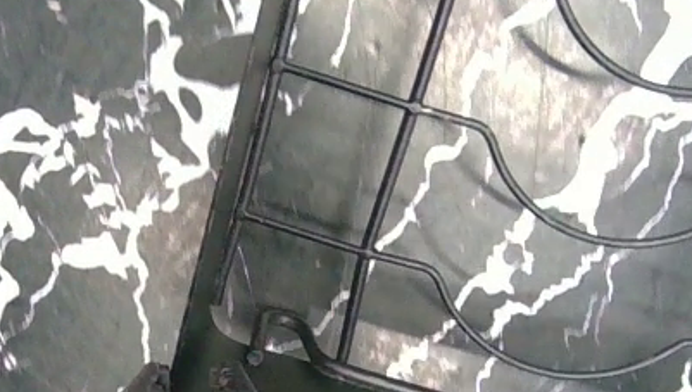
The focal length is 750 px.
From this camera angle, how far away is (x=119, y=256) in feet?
0.670

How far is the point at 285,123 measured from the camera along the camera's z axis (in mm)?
199

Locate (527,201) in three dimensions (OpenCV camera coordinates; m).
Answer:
(0.046, 0.002, 0.206)

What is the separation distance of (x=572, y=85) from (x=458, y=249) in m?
0.049

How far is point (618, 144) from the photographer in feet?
0.670

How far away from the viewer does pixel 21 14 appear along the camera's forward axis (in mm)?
191

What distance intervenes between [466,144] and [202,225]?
73 mm

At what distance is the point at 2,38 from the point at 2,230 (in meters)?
0.052

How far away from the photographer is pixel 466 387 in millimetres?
215

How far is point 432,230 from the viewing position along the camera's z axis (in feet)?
0.677

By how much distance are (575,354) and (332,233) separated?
0.075 m

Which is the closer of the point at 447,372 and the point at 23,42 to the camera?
the point at 23,42

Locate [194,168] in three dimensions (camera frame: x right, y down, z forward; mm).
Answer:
(-41, -7, 200)

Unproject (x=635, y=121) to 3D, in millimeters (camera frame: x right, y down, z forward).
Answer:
(71, -18, 203)

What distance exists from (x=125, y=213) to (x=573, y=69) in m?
0.121

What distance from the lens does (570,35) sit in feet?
0.652

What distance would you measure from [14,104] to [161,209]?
0.049 meters

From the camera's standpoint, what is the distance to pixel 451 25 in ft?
0.645

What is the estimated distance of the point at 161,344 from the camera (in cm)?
21.0
